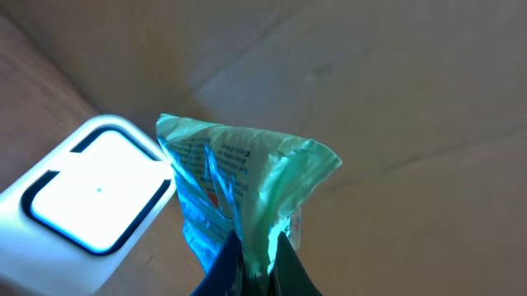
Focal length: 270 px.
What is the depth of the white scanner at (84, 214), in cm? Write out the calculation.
Physical size ≈ 8.6 cm
Edge pixels: (28, 171), (129, 249)
Apparent size = √((129 - 28)² + (249 - 171)²) = 128 px
Distance = focal length · physical size / apparent size = 270 · 8.6 / 128 = 18.1 cm
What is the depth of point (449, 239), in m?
0.226
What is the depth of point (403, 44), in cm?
16.6
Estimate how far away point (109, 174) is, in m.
0.201
